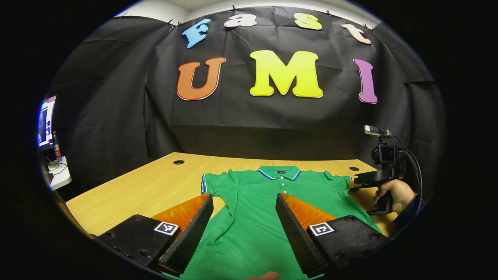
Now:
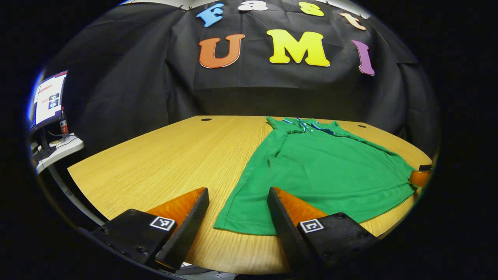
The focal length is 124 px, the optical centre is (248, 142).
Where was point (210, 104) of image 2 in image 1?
[186, 141]
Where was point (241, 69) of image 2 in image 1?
[218, 103]
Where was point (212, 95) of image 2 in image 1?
[188, 132]
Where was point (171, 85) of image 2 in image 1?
[150, 116]
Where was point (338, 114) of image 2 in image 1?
[329, 154]
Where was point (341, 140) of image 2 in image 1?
hidden
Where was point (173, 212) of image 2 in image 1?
on the gripper
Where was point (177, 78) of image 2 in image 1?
[155, 109]
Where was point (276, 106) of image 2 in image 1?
[255, 149]
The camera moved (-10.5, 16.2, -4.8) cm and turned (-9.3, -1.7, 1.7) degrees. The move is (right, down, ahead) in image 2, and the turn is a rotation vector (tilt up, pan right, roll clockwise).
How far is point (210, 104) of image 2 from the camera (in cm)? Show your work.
Same point in image 1: (186, 141)
Lens distortion: too large to triangulate
Estimated depth ≈ 69.1 cm
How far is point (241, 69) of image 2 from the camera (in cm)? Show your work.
Same point in image 1: (218, 103)
Lens distortion: too large to triangulate
Estimated depth ≈ 60.7 cm
